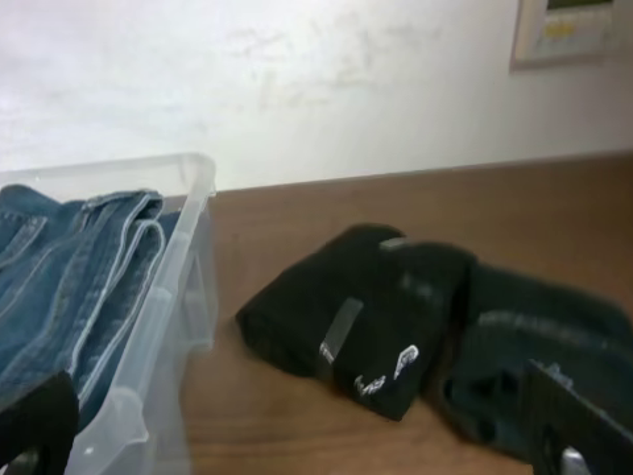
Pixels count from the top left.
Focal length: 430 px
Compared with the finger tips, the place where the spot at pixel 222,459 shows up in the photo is lower.
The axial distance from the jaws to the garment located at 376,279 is 21.1 centimetres.
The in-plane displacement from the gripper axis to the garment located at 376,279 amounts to 7.2 centimetres to the right and 9.3 centimetres down.
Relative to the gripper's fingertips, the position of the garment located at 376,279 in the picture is higher.
